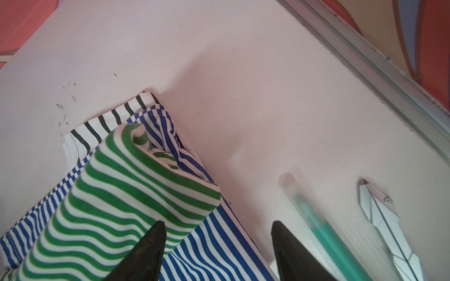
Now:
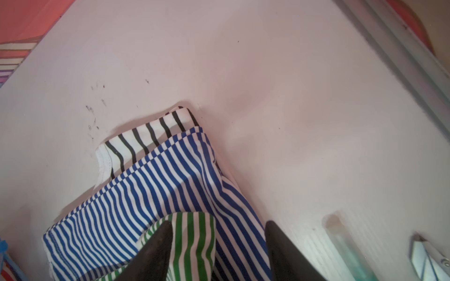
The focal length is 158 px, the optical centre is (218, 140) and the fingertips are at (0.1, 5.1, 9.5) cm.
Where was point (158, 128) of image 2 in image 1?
[124, 113]
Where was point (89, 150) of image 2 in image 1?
[58, 146]
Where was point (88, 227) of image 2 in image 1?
[49, 220]
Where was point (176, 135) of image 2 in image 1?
[138, 113]
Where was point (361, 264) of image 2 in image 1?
[314, 214]
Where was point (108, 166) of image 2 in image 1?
[75, 156]
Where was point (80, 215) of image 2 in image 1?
[41, 209]
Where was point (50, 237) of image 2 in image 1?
[7, 239]
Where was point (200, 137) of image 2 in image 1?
[160, 112]
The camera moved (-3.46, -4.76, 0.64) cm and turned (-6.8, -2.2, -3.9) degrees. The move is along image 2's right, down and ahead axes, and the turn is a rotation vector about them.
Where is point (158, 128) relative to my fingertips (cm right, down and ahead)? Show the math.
In image 1: (124, 113)
Lens distortion: small
Without the rotation = (124, 113) rotated by (6.8, 2.2, 3.9) degrees = (132, 88)
Parallax in y = 88 - 128 = -40 px
Pixels from centre = 88 - 140 = -52 px
Depth = (focal length * move down - pixels from centre * move ahead) / parallax = (158 * (-4.76) - (-52) * 0.64) / (-40) = (-752.08 - (-33.28)) / (-40) = -718.8 / (-40) = 18.0 cm
Right of the camera = (x - centre x) * depth / focal length = (158 - 218) * 18.0 / 158 = -6.8 cm
Down from the camera = (y - centre y) * depth / focal length = (128 - 140) * 18.0 / 158 = -1.4 cm
From the fingertips = (right, down, depth) - fingertips = (-6.8, -1.4, 18.0) - (0.1, 5.1, 9.5) = (-6.9, -6.5, 8.5) cm
Between the fingers? no
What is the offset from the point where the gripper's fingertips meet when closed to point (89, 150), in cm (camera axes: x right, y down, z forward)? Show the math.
In image 1: (58, 146)
Lens distortion: small
Without the rotation = (58, 146) rotated by (6.8, 2.2, 3.9) degrees = (69, 117)
Parallax in y = 117 - 150 = -33 px
Pixels from centre = 117 - 140 = -23 px
Depth = (focal length * move down - pixels from centre * move ahead) / parallax = (158 * (-4.76) - (-23) * 0.64) / (-33) = (-752.08 - (-14.72)) / (-33) = -737.36 / (-33) = 22.3 cm
Right of the camera = (x - centre x) * depth / focal length = (89 - 218) * 22.3 / 158 = -18.2 cm
Down from the camera = (y - centre y) * depth / focal length = (150 - 140) * 22.3 / 158 = 1.4 cm
From the fingertips = (right, down, depth) - fingertips = (-18.2, 1.4, 22.3) - (0.1, 5.1, 9.5) = (-18.3, -3.7, 12.8) cm
Between the fingers? no
